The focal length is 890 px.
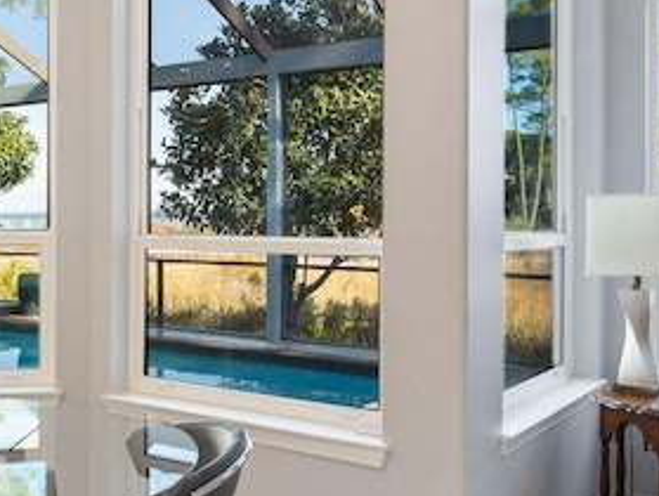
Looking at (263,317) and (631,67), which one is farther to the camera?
(631,67)

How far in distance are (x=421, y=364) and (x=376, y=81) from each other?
3.10ft

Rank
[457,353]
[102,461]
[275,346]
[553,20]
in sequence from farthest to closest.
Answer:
[553,20] → [275,346] → [457,353] → [102,461]

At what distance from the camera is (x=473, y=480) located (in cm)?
280

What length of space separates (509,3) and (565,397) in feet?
4.99

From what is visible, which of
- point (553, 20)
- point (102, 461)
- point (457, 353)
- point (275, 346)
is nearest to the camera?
point (102, 461)

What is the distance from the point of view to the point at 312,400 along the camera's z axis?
10.4ft

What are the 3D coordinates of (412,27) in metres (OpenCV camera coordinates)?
(0.25, -0.68, 2.80)

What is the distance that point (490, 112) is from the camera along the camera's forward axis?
2.90 m

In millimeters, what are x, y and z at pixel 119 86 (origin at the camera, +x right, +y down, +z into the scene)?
(-828, -636, 3425)

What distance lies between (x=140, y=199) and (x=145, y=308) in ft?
1.42

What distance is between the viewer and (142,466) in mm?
2151

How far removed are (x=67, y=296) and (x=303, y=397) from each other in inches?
40.5

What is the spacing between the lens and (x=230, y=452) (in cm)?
211

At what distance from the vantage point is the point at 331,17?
10.2ft

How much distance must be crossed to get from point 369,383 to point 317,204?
0.64 metres

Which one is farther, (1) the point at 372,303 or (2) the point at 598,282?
(2) the point at 598,282

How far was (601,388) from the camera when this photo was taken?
12.5ft

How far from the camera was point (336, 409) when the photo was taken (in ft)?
10.3

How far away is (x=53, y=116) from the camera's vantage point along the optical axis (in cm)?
344

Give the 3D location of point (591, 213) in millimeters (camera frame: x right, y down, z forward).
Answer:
(962, -128, 3478)

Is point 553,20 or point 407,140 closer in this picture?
point 407,140

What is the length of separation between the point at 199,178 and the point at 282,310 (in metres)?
0.61
